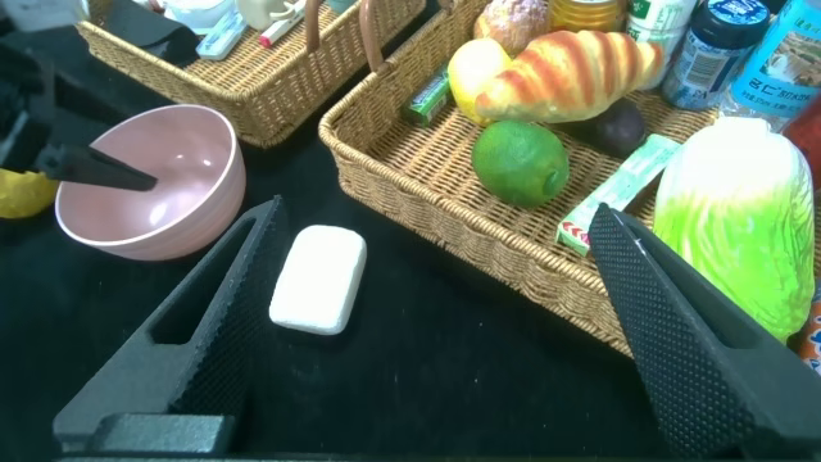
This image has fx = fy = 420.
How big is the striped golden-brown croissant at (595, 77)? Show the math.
Real span ≈ 13.0 cm
Edges: (495, 77), (652, 77)
Apparent span = 652 - 495 = 157 px
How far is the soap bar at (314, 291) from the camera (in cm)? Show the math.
Real span ≈ 8.5 cm
Edges: (304, 329), (333, 227)
Apparent span = √((333 - 304)² + (329 - 227)²) = 106 px
Distance = focal length · real span / apparent span = 420 · 8.5 / 106 = 33.7 cm
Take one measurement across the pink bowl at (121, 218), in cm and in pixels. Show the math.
Real span ≈ 14.5 cm
Edges: (57, 219), (241, 158)
Apparent span = √((241 - 57)² + (219 - 158)²) = 194 px
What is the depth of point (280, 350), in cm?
31.7
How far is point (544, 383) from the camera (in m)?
0.284
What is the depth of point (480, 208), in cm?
35.8
